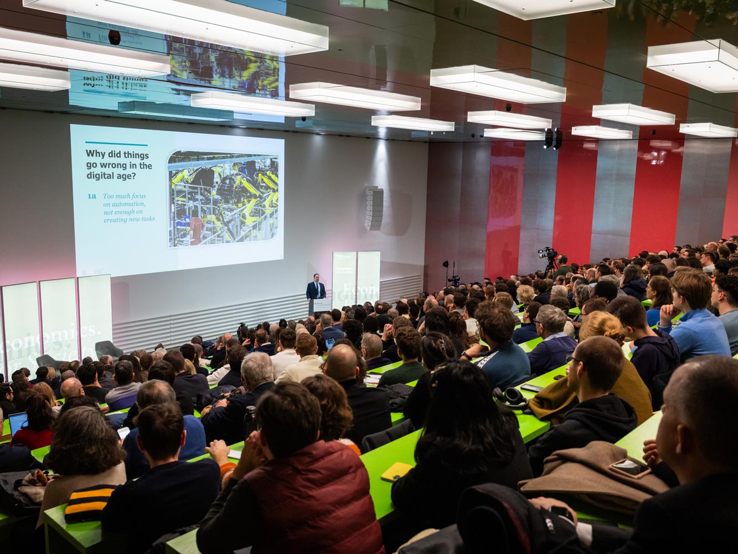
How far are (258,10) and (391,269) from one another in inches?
472

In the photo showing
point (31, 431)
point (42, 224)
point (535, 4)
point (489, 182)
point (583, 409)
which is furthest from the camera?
point (489, 182)

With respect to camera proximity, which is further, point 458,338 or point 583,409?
point 458,338

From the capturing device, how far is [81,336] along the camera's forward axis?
32.1ft

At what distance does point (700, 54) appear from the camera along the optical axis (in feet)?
14.9

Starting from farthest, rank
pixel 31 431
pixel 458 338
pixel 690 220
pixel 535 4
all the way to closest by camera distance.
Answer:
pixel 690 220, pixel 458 338, pixel 31 431, pixel 535 4

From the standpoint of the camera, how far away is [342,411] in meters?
2.72

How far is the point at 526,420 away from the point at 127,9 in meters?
3.37

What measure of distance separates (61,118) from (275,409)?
29.9 feet

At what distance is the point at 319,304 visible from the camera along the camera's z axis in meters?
13.5

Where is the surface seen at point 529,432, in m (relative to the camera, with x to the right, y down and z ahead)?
(0.79, 0.77, 2.96)

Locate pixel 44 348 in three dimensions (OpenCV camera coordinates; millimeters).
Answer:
(-5131, 1123, 9317)

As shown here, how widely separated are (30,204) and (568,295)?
8217 millimetres

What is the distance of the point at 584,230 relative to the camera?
14.4 meters

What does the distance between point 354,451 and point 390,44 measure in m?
3.49

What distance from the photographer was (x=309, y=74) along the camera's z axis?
620 centimetres

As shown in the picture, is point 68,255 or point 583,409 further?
point 68,255

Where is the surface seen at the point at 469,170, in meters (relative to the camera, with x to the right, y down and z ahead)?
(2.63, -2.80, 15.74)

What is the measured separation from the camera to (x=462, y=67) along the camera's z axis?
565 cm

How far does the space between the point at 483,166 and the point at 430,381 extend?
43.3ft

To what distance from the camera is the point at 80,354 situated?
9769 millimetres

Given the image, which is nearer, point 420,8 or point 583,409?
point 583,409

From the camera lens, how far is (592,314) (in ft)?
12.4
